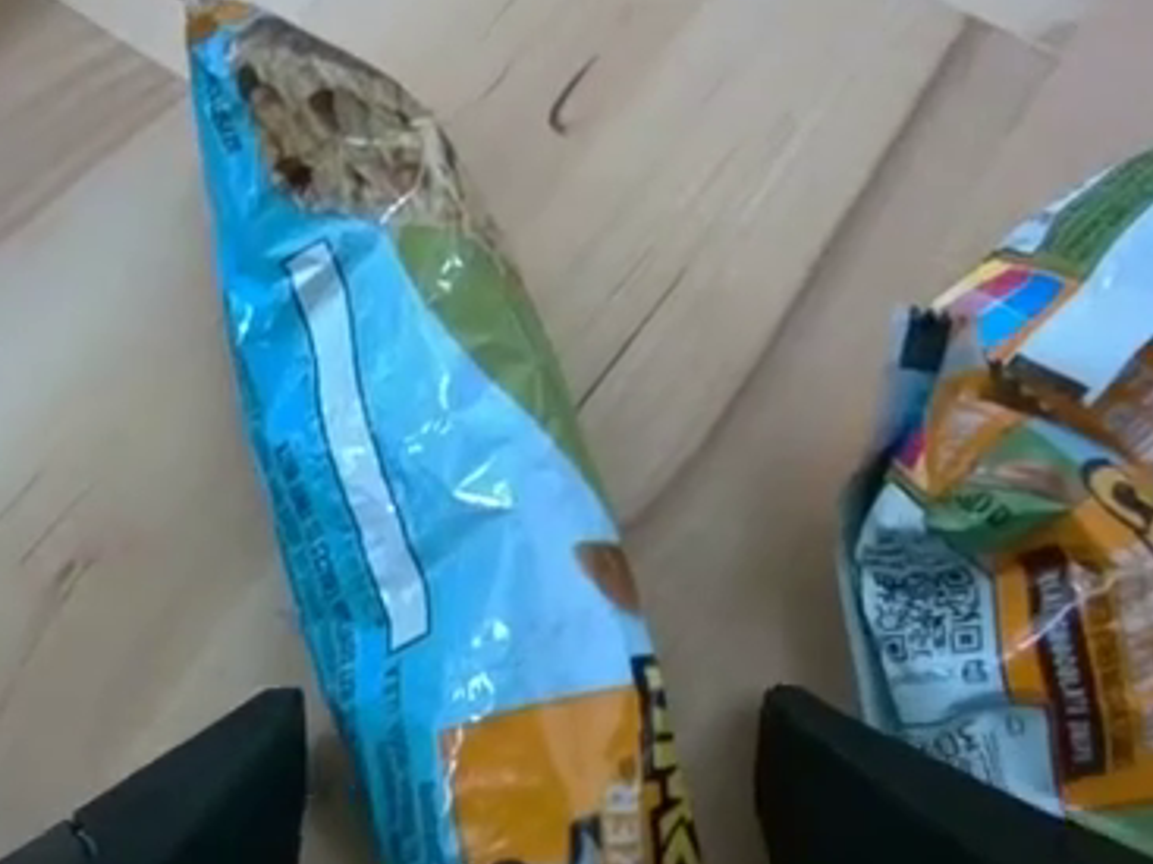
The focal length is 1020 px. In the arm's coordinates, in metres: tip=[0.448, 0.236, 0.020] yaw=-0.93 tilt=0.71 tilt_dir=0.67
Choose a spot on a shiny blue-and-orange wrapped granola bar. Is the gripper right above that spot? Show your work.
Shiny blue-and-orange wrapped granola bar: pixel (447, 579)
Where the gripper would land: (533, 733)
Offset right in the picture ≈ -0.008 m
Offset up in the picture ≈ 0.009 m
Picture right, in the arm's axes = (cos(yaw), sin(yaw)) = (cos(-0.93), sin(-0.93)) = (0.598, -0.802)
Picture up, in the arm's axes = (-sin(yaw), cos(yaw)) = (0.802, 0.598)
Move = offset right × picture right + offset up × picture up = -0.008 × (0.598, -0.802) + 0.009 × (0.802, 0.598) = (0.002, 0.012) m
Target = tip + move = (0.448, 0.236) + (0.002, 0.012) = (0.450, 0.248) m
Length of the move = √(0.002² + 0.012²) = 0.012 m
Lined up (within 0.02 m)? 0.012 < 0.02, so yes
